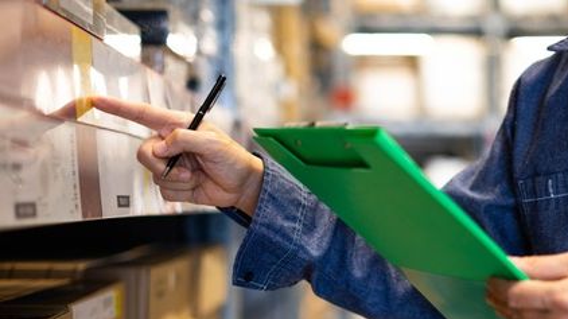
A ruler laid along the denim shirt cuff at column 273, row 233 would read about 4.2 in.
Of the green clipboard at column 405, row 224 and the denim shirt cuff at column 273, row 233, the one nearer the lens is the green clipboard.
